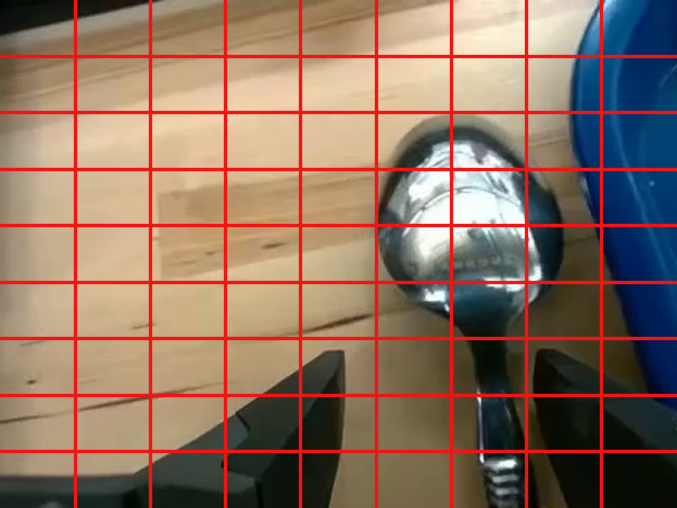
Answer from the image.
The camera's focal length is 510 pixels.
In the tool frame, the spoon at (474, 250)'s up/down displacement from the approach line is 2.7 centimetres up.
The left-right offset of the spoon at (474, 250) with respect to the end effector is 0.5 centimetres to the right.
